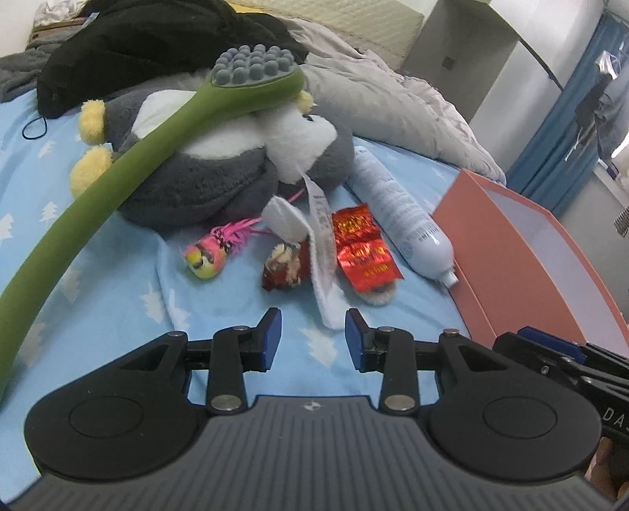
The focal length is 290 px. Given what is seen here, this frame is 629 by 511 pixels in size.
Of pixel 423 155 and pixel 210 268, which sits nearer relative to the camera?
pixel 210 268

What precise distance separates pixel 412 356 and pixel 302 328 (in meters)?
0.159

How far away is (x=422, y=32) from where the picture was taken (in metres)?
1.470

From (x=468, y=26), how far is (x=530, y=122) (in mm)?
850

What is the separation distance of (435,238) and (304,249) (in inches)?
6.86

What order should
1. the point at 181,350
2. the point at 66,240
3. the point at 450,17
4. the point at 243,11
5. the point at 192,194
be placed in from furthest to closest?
the point at 450,17
the point at 243,11
the point at 192,194
the point at 66,240
the point at 181,350

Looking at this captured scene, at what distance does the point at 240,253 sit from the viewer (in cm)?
26.2

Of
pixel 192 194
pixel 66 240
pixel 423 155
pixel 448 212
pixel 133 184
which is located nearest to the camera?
pixel 66 240

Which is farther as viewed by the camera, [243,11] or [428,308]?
[243,11]

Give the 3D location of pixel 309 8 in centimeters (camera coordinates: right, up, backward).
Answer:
(-2.2, 137.9, -128.2)

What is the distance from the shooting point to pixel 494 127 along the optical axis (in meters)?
1.648

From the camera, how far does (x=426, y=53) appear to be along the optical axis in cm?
159.4

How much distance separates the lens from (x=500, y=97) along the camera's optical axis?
145.6cm

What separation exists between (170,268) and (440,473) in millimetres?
221

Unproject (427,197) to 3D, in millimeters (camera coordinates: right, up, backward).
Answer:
(207, 90, -499)

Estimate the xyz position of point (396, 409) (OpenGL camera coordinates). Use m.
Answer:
(0.019, -0.037, -0.057)

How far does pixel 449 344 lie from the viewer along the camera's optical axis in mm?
88

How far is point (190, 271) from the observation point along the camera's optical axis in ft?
0.738

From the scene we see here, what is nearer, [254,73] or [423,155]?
[254,73]

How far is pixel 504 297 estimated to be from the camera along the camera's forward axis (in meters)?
0.262

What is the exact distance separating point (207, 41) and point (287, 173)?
30.0cm

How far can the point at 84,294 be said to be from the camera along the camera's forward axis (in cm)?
17.2

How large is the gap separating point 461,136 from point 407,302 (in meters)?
0.860
